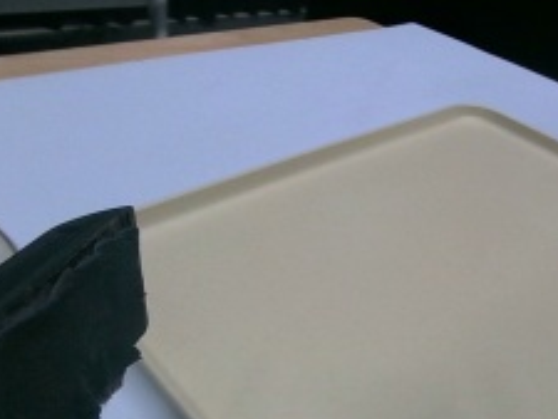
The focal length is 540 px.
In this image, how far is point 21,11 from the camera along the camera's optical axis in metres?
1.738

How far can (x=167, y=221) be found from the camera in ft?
1.007

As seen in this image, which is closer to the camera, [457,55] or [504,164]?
[504,164]

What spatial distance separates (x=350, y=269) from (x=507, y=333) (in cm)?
8.7

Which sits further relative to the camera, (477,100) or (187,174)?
(477,100)

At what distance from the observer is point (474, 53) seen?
2.110 feet

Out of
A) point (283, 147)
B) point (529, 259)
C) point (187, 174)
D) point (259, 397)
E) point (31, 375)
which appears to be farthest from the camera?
point (283, 147)

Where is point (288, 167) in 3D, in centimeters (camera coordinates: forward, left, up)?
(35.8, -0.8, 2.8)

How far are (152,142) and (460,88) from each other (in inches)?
12.80

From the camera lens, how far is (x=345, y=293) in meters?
0.273

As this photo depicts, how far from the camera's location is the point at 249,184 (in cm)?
34.0

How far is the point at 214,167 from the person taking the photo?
0.365 meters

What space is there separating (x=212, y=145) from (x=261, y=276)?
0.142m

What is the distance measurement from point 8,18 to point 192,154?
2.023m

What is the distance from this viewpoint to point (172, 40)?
0.592 m

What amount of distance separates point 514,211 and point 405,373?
173 millimetres

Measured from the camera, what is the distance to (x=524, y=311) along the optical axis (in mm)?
273

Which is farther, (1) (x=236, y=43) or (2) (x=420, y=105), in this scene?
(1) (x=236, y=43)

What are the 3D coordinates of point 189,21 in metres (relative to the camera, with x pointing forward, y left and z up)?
(2.326, 0.365, 0.790)

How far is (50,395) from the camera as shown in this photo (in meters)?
0.071

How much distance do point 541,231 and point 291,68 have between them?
11.53 inches

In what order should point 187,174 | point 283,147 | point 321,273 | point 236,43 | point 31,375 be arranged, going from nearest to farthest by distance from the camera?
1. point 31,375
2. point 321,273
3. point 187,174
4. point 283,147
5. point 236,43

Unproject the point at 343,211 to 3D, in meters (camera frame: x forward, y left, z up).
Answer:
(0.332, -0.041, -0.002)
